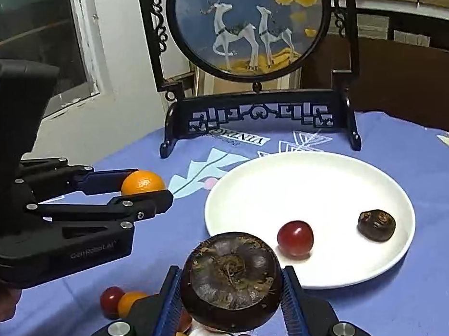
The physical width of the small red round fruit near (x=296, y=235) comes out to 3.8 cm.
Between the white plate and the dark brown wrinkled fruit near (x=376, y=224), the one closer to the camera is the dark brown wrinkled fruit.
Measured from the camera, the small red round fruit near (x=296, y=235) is 29.3 cm away.
